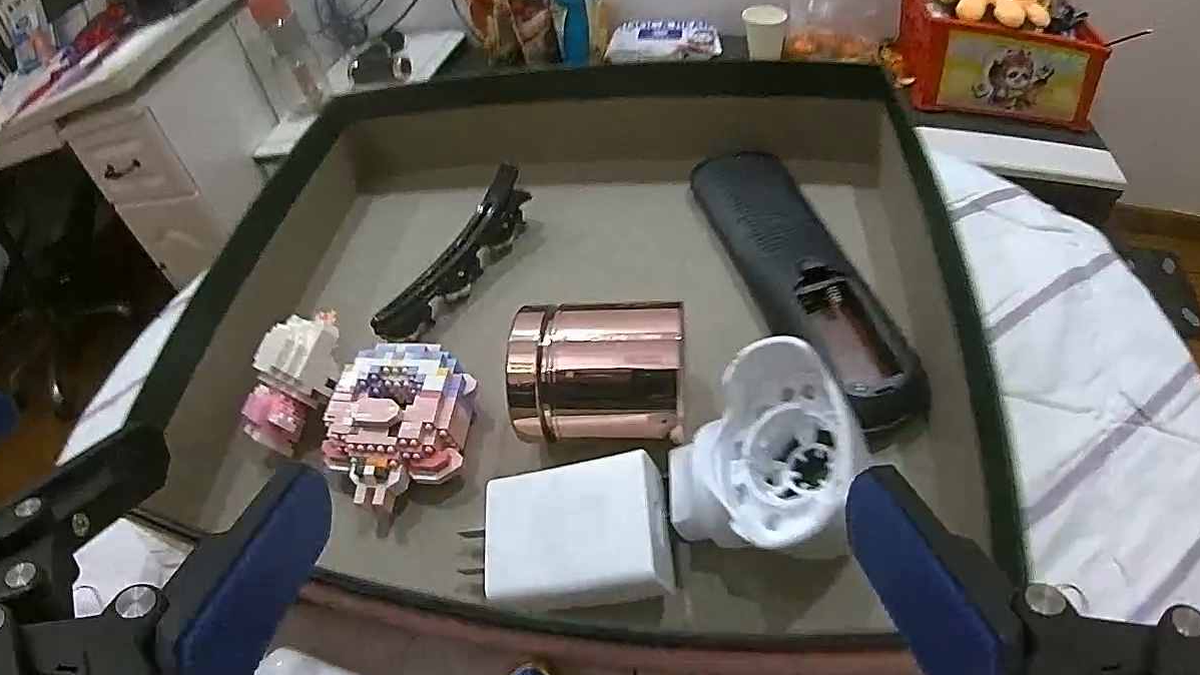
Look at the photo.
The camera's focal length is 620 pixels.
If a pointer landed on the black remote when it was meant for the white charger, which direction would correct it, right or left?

Left

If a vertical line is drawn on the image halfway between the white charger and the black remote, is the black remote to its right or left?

Right

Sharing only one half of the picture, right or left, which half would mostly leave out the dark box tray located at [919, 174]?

Left

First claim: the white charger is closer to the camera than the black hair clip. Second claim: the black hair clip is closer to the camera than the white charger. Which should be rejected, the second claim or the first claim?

The second claim

